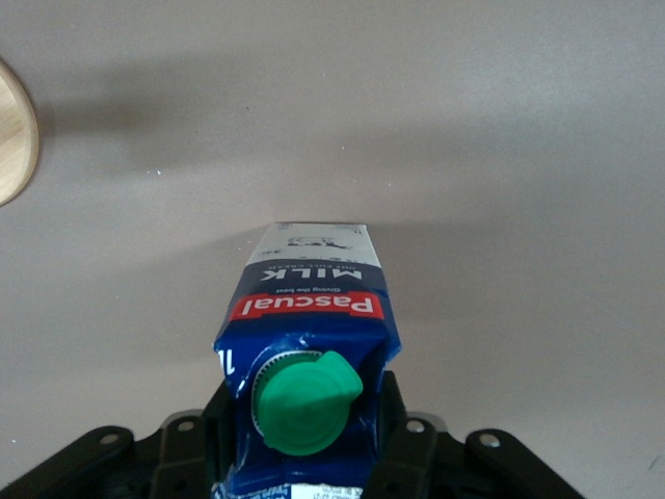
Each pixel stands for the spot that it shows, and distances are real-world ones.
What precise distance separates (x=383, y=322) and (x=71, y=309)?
0.942ft

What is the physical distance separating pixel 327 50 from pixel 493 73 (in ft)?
0.397

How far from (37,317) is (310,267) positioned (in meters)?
0.262

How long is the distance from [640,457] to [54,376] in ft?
1.791

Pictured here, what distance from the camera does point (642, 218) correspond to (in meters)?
0.330

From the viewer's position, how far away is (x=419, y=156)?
0.303 meters

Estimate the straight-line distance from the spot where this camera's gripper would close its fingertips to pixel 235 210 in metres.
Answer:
0.180

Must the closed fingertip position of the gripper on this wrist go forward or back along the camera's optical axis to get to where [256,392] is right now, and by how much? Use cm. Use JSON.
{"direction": "back", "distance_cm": 4.0}

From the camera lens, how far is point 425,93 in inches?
11.46

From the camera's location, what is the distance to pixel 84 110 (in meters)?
0.277

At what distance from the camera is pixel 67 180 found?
288 mm

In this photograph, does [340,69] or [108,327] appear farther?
[108,327]

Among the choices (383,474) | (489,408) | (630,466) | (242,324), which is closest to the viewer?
(383,474)

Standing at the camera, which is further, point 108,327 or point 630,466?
point 630,466

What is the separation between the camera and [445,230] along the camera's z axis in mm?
319

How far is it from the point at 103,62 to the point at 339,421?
28.1cm

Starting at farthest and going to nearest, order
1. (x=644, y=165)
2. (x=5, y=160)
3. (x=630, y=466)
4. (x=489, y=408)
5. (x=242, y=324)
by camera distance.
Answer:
(x=630, y=466) > (x=489, y=408) > (x=644, y=165) > (x=5, y=160) > (x=242, y=324)

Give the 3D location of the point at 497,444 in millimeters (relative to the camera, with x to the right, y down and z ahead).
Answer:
(42, 50, 104)

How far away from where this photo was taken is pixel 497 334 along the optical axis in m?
0.348

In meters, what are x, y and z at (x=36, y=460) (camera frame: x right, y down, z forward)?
(-0.258, 0.177, 0.345)

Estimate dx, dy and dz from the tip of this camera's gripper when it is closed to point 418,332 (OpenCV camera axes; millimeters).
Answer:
(80, 4, 177)

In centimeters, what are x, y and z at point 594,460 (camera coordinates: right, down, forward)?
(25.5, 20.3, 39.3)

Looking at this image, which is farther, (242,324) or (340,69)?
(340,69)

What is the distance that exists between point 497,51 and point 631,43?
0.101 meters

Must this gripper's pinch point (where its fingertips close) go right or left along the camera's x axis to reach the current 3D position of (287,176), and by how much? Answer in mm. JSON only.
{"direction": "left", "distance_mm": 26}

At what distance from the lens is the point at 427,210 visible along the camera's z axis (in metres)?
0.314

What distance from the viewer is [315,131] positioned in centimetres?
29.2
